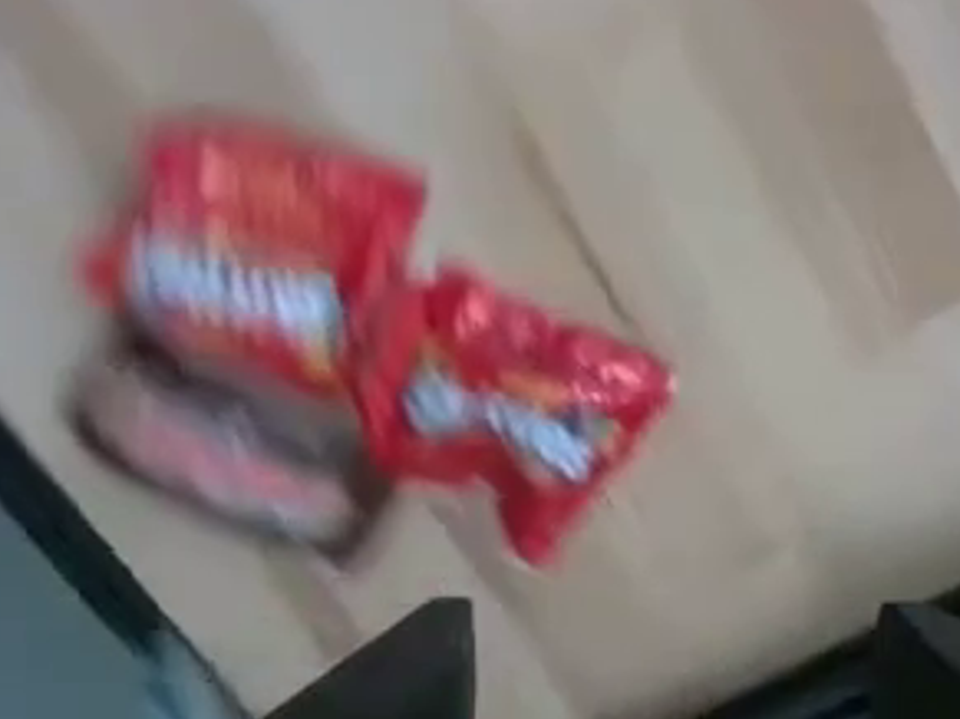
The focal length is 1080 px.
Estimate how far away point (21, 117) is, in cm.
29.3
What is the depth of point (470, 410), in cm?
30.5
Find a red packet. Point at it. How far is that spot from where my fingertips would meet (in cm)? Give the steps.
Where the fingertips would meet: pixel (705, 664), depth ≈ 10.9 cm
Red packet: pixel (516, 400), depth ≈ 30.4 cm
Ahead = object depth − fingertip depth = 30.4 − 10.9 = 19.5 cm
Right of the fingertips ≈ -3.5 cm
Down from the fingertips ≈ -4.1 cm
Total distance = √(ahead² + right² + down²) = √(19.5² + (-3.5)² + (-4.1)²) = 20.2 cm
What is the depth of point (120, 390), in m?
0.303
